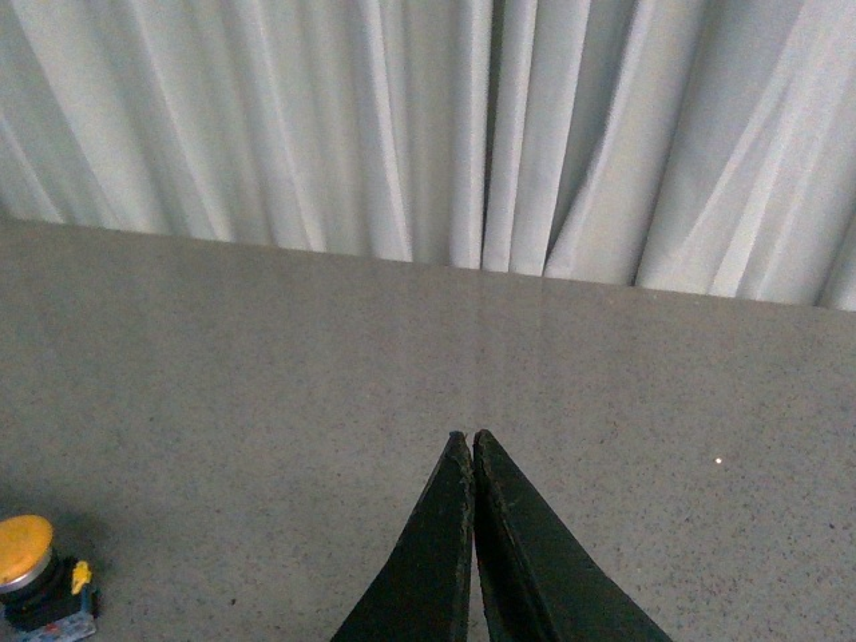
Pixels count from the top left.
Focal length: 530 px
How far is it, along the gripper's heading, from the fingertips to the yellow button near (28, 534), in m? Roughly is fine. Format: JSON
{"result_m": 0.10}

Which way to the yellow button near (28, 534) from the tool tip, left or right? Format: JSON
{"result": "left"}

